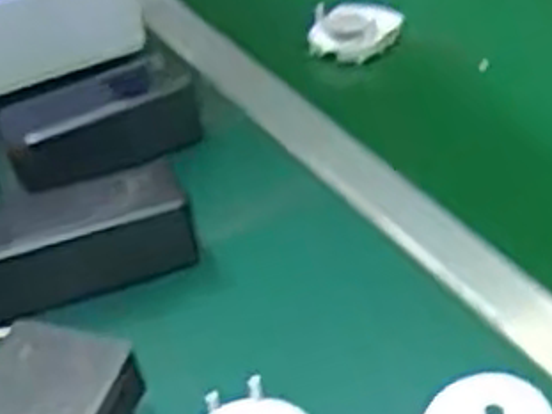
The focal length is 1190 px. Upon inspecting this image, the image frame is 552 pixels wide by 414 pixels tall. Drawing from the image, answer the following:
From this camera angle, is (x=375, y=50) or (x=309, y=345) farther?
(x=375, y=50)

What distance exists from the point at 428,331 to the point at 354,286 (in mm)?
51

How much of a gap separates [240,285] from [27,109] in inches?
7.24

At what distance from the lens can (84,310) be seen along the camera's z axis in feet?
2.230

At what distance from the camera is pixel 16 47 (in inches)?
31.03

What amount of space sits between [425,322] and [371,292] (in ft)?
0.117

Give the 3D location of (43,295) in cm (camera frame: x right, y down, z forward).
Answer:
(-13.0, 5.0, 66.6)

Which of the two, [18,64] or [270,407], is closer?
[270,407]

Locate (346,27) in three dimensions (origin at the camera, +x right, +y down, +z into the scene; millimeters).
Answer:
(53, -133, 878)

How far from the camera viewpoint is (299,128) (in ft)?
2.619

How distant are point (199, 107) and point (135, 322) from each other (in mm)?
157

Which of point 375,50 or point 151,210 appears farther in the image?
point 375,50

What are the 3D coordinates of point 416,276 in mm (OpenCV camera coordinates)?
(81, 40, 685)

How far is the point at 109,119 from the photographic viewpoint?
28.99 inches

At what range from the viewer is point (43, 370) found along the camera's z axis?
0.570m

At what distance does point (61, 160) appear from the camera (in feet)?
2.412

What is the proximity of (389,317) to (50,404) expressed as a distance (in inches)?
8.68

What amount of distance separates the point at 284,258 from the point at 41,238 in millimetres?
139

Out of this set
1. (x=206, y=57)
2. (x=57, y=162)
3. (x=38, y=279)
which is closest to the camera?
(x=38, y=279)

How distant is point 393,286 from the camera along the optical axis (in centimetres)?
68.6

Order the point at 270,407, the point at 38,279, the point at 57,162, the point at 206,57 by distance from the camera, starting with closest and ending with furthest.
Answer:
the point at 270,407 < the point at 38,279 < the point at 57,162 < the point at 206,57

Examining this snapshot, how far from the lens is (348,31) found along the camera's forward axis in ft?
2.877

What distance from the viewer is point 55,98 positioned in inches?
30.01
